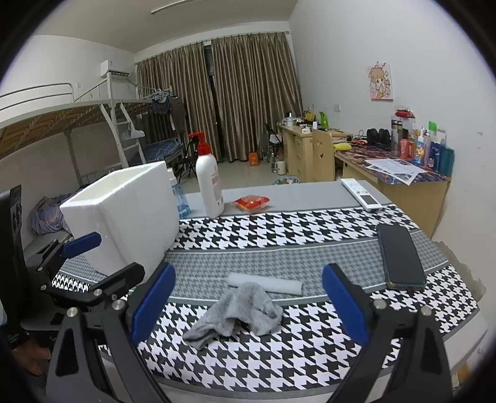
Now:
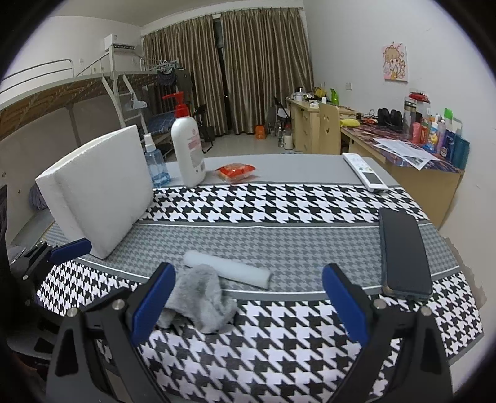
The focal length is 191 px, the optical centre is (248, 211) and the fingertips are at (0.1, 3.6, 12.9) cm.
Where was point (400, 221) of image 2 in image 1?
[394, 232]
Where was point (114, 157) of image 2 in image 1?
[149, 190]
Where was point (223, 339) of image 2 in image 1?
[275, 337]
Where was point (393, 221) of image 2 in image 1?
[389, 233]
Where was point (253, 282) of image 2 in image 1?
[289, 292]
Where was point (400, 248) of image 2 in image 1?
[396, 253]
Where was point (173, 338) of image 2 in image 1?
[232, 345]
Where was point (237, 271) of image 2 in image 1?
[275, 284]
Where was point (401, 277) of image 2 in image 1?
[400, 274]
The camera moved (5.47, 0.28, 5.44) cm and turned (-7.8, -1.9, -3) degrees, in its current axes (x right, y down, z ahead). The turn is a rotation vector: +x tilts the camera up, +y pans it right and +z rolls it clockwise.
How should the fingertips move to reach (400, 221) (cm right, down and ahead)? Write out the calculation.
Match in image 1: (394, 232)
Lens distortion: too large to triangulate
Depth by eye: about 22.7 cm
Right of the camera: about 23.7 cm
Down from the camera: about 1.7 cm
Offset = (right, down, depth) - fingertips = (23.7, 1.7, 22.7) - (0.1, 3.6, 12.9) = (23.6, -1.9, 9.8) cm
Between the fingers? no
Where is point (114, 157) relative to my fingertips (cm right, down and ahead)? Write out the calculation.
Match in image 1: (149, 190)
Lens distortion: too large to triangulate
Depth by eye: about 23.6 cm
Right of the camera: about -21.1 cm
Down from the camera: about -8.5 cm
Offset = (right, down, depth) - fingertips = (-21.1, -8.5, 23.6) - (0.1, 3.6, 12.9) = (-21.2, -12.1, 10.7) cm
Between the fingers? no
